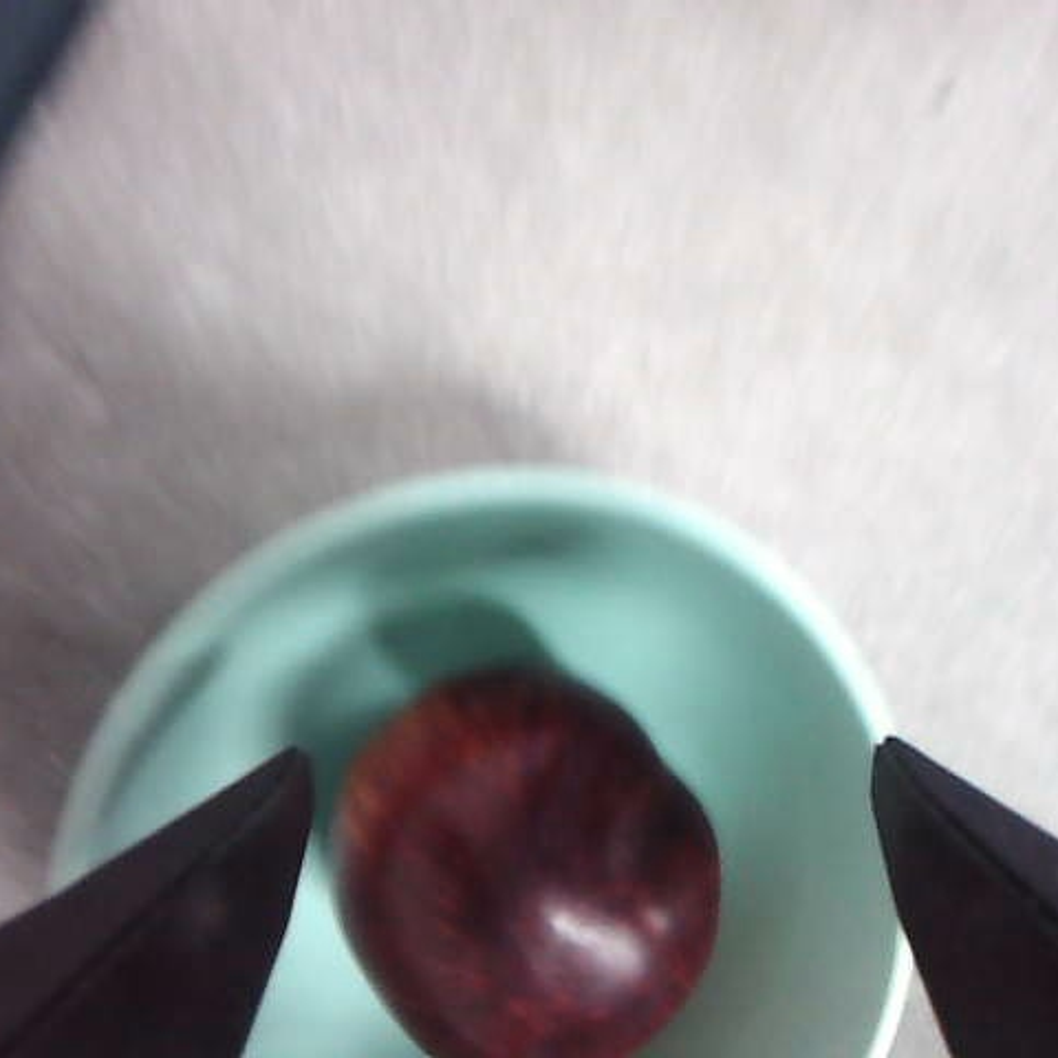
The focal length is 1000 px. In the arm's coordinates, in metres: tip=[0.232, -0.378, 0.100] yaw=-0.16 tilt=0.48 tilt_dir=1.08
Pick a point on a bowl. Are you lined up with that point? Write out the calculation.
Bowl: pixel (419, 583)
Going straight down, the gripper lands at: (567, 741)
Offset right in the picture: about -0.022 m
Offset up in the picture: about 0.026 m
Picture right, in the arm's axes = (cos(yaw), sin(yaw)) = (cos(-0.16), sin(-0.16)) = (0.987, -0.159)
Picture up, in the arm's axes = (-sin(yaw), cos(yaw)) = (0.159, 0.987)
Move = offset right * picture right + offset up * picture up = -0.022 * (0.987, -0.159) + 0.026 * (0.159, 0.987) = (-0.018, 0.029) m
New position = tip + move = (0.232, -0.378) + (-0.018, 0.029) = (0.214, -0.349) m
Length of the move = sqrt((-0.018)^2 + 0.029^2) = 0.034 m
Lined up (within 0.02 m)? 0.034 >= 0.02, so no
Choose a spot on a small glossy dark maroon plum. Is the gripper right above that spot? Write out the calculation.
Small glossy dark maroon plum: pixel (532, 871)
Going straight down, the gripper lands at: (567, 741)
Offset right in the picture: about -0.006 m
Offset up in the picture: about -0.018 m
Picture right, in the arm's axes = (cos(yaw), sin(yaw)) = (cos(-0.16), sin(-0.16)) = (0.987, -0.159)
Picture up, in the arm's axes = (-sin(yaw), cos(yaw)) = (0.159, 0.987)
Move = offset right * picture right + offset up * picture up = -0.006 * (0.987, -0.159) + (-0.018) * (0.159, 0.987) = (-0.009, -0.017) m
New position = tip + move = (0.232, -0.378) + (-0.009, -0.017) = (0.223, -0.395) m
Length of the move = sqrt((-0.009)^2 + (-0.017)^2) = 0.019 m
Lined up (within 0.02 m)? 0.019 < 0.02, so yes
